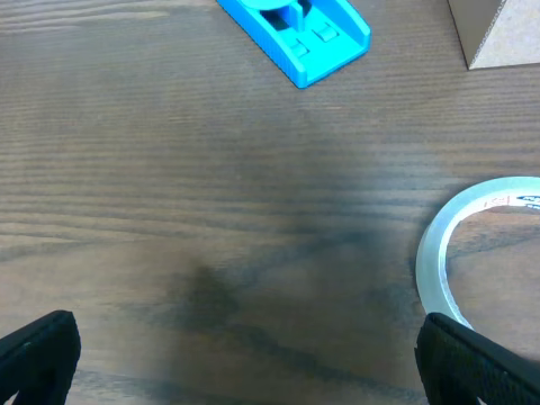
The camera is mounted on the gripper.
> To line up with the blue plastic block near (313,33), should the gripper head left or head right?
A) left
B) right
B
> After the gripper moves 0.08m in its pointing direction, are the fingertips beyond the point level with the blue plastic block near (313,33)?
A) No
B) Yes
A
